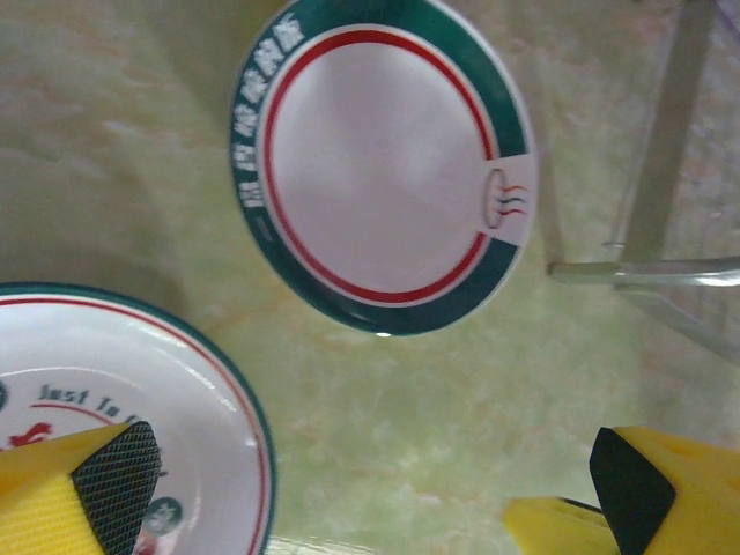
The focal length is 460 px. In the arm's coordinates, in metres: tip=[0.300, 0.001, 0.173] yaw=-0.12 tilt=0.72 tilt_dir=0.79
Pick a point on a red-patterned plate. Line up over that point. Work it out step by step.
Red-patterned plate: pixel (116, 393)
Where the gripper would land: (231, 342)
Gap right in the image ≈ -0.053 m
Gap up in the image ≈ -0.021 m
Image right, in the arm's axes = (cos(yaw), sin(yaw)) = (cos(-0.12), sin(-0.12)) = (0.993, -0.120)
Image up, in the arm's axes = (-sin(yaw), cos(yaw)) = (0.120, 0.993)
Move = gap right × image right + gap up × image up = -0.053 × (0.993, -0.120) + (-0.021) × (0.120, 0.993) = (-0.055, -0.014) m
Target = tip + move = (0.300, 0.001) + (-0.055, -0.014) = (0.245, -0.013) m
Length of the move = √((-0.055)² + (-0.014)²) = 0.057 m
Lined up already (within 0.02 m)? 0.057 ≥ 0.02, so no
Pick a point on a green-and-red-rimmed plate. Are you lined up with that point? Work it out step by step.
Green-and-red-rimmed plate: pixel (387, 174)
Where the gripper would land: (231, 342)
Gap right in the image ≈ 0.088 m
Gap up in the image ≈ 0.098 m
Image right, in the arm's axes = (cos(yaw), sin(yaw)) = (cos(-0.12), sin(-0.12)) = (0.993, -0.120)
Image up, in the arm's axes = (-sin(yaw), cos(yaw)) = (0.120, 0.993)
Move = gap right × image right + gap up × image up = 0.088 × (0.993, -0.120) + 0.098 × (0.120, 0.993) = (0.099, 0.087) m
Target = tip + move = (0.300, 0.001) + (0.099, 0.087) = (0.399, 0.088) m
Length of the move = √(0.099² + 0.087²) = 0.132 m
Lined up (within 0.02 m)? 0.132 ≥ 0.02, so no
